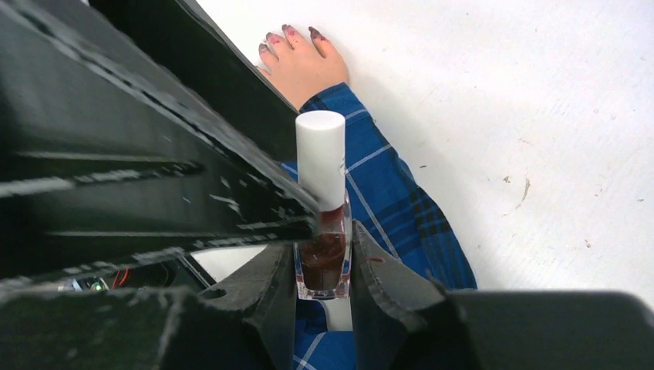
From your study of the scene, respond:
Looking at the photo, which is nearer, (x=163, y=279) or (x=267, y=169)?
(x=267, y=169)

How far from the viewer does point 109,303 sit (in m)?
0.03

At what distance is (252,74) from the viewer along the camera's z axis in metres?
0.12

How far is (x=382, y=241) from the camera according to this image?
0.25 metres

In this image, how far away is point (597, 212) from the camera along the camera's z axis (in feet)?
0.79

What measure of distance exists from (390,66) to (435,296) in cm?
32.0

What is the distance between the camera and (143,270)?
1.273 ft

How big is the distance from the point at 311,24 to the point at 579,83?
0.957ft

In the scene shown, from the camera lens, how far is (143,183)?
76 millimetres

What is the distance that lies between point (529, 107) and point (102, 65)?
0.31 metres

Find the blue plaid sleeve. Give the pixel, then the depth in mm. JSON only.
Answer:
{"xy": [389, 196], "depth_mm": 262}

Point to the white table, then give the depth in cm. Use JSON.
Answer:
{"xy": [502, 116], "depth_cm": 28.9}

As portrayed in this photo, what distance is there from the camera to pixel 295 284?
115mm

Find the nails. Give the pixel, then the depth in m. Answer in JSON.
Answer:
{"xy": [290, 31], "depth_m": 0.384}

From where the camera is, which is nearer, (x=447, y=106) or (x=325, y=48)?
(x=447, y=106)

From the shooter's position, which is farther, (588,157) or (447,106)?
(447,106)

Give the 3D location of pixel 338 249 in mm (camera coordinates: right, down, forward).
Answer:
(4, 20, 111)

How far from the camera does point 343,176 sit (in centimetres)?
11.0

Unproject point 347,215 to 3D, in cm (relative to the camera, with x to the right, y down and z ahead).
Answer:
(0.7, 1.0, 11.6)

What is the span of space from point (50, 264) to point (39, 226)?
11 millimetres
